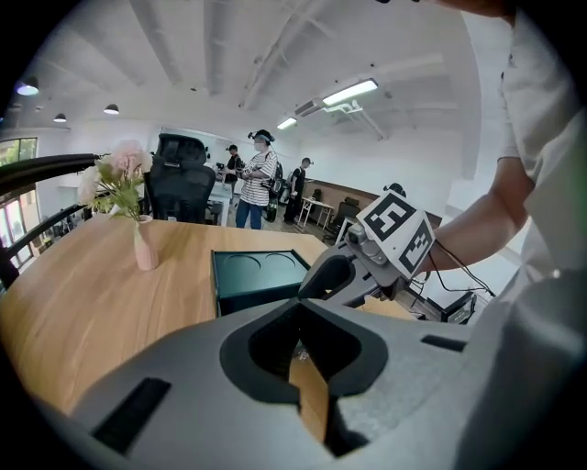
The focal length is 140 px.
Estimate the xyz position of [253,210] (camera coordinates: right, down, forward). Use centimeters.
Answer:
(-51.5, -27.2, 168.3)

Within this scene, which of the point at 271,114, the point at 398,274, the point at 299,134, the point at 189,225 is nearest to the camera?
the point at 398,274

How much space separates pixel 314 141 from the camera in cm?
478.2

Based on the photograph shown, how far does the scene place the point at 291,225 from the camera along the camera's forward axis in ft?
12.22

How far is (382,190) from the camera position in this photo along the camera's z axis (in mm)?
2717

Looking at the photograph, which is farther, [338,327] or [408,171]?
[408,171]

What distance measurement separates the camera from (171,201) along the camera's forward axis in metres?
0.72

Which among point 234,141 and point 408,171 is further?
point 234,141

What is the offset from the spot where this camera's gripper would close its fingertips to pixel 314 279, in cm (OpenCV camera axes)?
(2.1, 1.7, 8.9)

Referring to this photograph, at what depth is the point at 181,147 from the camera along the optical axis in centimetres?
56.7

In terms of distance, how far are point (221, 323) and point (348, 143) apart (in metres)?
4.57

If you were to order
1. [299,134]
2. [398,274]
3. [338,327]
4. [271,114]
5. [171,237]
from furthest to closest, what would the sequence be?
[299,134]
[271,114]
[171,237]
[398,274]
[338,327]

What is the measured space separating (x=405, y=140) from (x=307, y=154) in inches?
145.94

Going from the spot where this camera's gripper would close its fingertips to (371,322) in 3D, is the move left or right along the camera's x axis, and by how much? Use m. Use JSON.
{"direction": "right", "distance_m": 0.032}

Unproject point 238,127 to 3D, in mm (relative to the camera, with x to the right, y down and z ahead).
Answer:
(-2039, -3853, 4148)

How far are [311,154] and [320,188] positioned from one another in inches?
62.64

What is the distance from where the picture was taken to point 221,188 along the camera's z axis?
1511mm

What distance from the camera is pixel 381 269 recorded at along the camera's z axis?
144 millimetres

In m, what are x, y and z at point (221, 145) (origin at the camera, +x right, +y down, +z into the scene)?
(-2.771, -3.294, 4.385)

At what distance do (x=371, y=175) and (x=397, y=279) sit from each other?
3593mm

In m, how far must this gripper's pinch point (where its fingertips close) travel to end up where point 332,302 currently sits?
0.07

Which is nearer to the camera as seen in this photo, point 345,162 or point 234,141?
point 345,162

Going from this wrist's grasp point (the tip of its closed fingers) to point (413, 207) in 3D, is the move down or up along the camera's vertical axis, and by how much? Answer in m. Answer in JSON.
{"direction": "up", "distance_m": 0.081}

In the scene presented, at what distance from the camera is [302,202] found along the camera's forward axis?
417.9 centimetres

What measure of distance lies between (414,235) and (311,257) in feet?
1.66

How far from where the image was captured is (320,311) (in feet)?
0.27

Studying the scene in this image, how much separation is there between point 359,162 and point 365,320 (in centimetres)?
400.7
